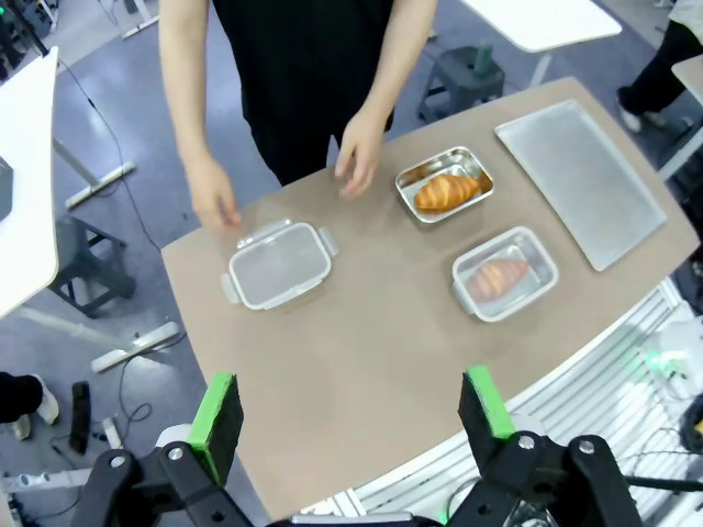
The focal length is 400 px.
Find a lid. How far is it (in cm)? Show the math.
Position in the image: (277, 265)
Endpoints: (232, 287), (329, 236)
Size in pixels = √((329 - 232)² + (287 - 236)²) = 110 px
True size ≈ 21.6 cm
Distance from the camera = focal length × true size / size in pixels = 400 × 21.6 / 110 = 78.5 cm
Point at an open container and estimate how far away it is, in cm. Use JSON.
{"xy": [445, 184], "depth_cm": 76.7}
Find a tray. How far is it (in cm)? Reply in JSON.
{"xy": [581, 177], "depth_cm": 82.3}
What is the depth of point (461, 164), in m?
0.81
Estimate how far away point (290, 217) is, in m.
0.81
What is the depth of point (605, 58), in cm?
214.6
